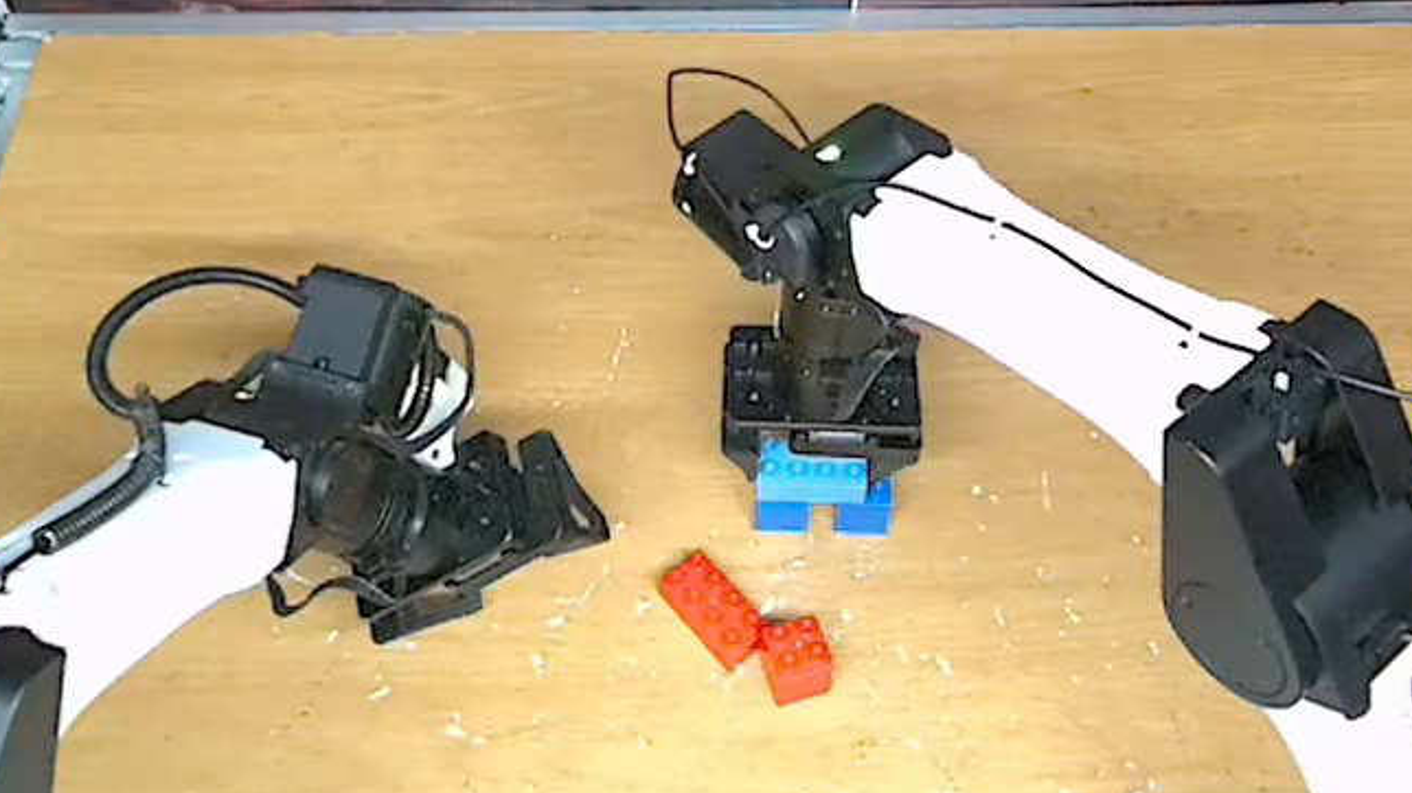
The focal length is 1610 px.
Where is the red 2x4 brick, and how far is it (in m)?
(720, 618), 0.910 m
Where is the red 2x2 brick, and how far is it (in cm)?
(801, 660), 87.4 cm
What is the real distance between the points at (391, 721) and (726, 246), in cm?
33.7
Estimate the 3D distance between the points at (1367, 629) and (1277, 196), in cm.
57.7
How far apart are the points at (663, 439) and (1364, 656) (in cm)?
47.8
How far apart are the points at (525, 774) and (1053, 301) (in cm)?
43.4
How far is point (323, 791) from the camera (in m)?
0.87
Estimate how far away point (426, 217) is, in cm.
111.1
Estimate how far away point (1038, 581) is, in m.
0.94
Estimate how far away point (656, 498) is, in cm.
98.0
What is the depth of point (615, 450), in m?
0.99
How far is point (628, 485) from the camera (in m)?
0.98
